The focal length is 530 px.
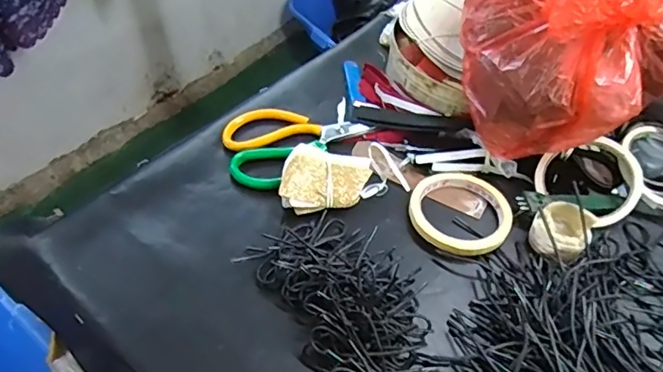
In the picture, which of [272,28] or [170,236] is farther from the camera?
[272,28]

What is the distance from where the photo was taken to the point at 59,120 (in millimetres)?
1359

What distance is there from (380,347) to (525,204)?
20.2 cm

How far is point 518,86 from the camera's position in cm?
46.3

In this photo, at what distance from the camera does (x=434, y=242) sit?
1.577 feet

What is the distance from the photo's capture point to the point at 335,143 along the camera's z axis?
1.849 feet

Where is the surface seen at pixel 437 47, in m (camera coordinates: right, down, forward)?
(0.114, -0.149, 0.569)

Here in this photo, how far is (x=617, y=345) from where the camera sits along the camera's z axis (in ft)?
1.294

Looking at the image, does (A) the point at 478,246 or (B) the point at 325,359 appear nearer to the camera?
(B) the point at 325,359

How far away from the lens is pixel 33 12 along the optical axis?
41.48 inches

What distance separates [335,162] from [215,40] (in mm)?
1208

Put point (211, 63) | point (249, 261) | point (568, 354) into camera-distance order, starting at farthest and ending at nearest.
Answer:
point (211, 63) → point (249, 261) → point (568, 354)

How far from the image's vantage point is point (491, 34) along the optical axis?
1.606 ft

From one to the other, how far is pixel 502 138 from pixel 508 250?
10.8cm

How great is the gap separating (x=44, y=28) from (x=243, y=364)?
3.242 feet

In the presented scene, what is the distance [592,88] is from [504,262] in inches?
6.65

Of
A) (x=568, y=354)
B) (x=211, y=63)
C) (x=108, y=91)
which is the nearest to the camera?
(x=568, y=354)

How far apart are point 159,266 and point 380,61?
1.199 ft

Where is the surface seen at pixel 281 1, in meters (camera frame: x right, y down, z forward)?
(-0.163, -0.600, 1.718)

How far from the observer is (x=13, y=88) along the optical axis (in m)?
1.210

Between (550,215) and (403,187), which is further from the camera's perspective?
(403,187)

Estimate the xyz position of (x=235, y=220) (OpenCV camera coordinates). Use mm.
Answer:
(-89, 33, 493)

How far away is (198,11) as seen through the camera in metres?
1.482
